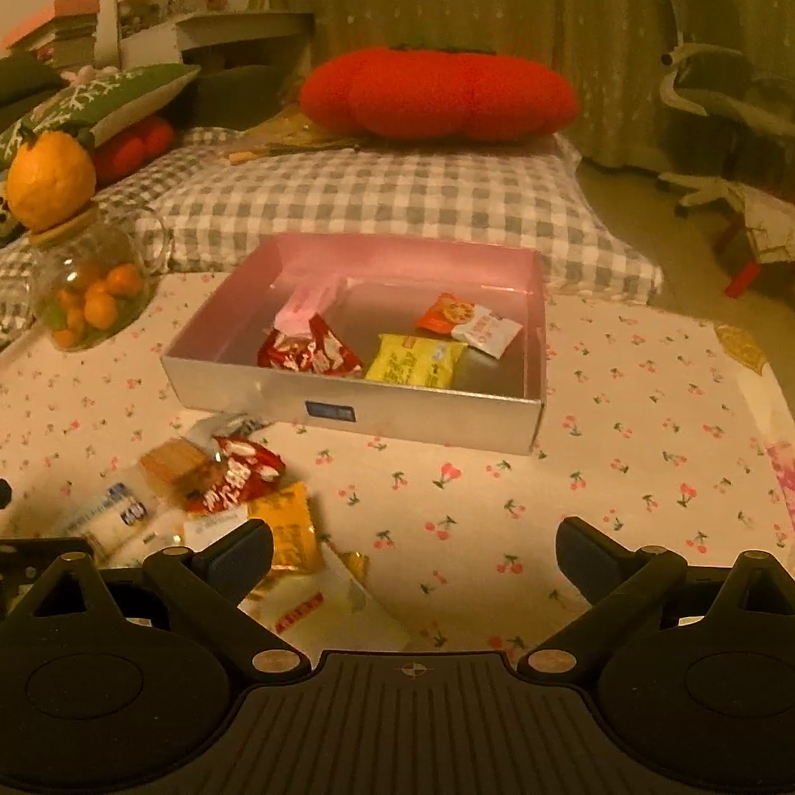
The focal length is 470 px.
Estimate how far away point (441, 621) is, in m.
0.214
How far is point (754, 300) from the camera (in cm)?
104.6
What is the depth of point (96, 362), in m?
0.375
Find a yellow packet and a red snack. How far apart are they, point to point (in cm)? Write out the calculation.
Yellow packet: at (405, 360), depth: about 31.1 cm
Red snack: at (255, 471), depth: about 23.7 cm
Difference in the image plane: about 10.2 cm
Depth difference = 31.1 - 23.7 = 7.4 cm
Straight-line distance = sqrt(difference in the image plane^2 + depth difference^2) = sqrt(10.2^2 + 7.4^2) = 12.6 cm
